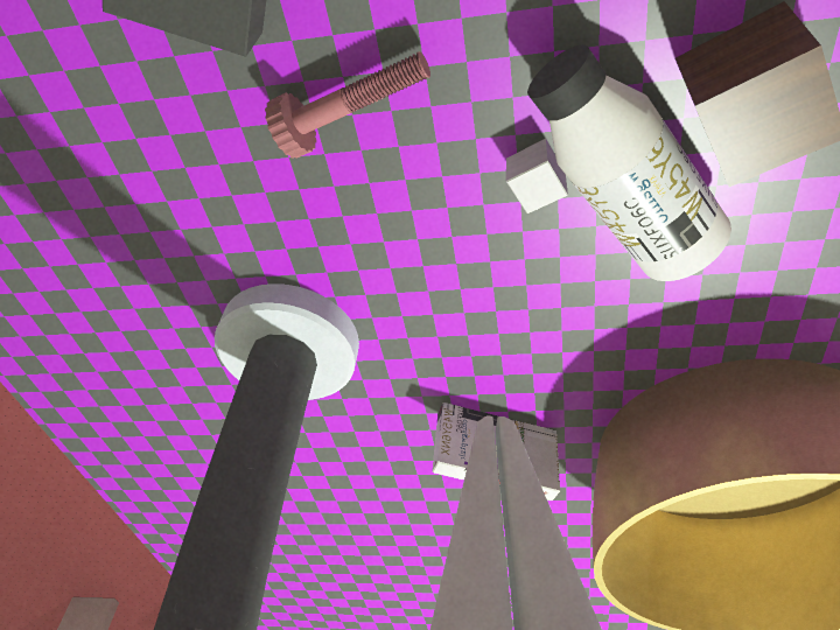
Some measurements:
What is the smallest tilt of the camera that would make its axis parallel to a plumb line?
44 degrees
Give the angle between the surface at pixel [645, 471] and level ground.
85 degrees
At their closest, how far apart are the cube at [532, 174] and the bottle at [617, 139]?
0.4 centimeters
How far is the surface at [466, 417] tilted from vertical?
0 degrees
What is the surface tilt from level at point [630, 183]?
4 degrees
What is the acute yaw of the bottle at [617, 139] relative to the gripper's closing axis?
47 degrees
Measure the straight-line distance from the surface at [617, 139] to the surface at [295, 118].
14.4 centimeters
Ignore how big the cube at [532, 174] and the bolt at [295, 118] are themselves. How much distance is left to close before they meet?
6.0 centimeters
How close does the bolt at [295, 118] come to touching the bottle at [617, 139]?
4.3 centimeters
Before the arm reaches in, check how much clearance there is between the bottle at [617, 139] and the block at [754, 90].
0.9 centimeters
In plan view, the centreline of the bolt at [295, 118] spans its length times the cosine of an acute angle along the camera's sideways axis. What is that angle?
27 degrees
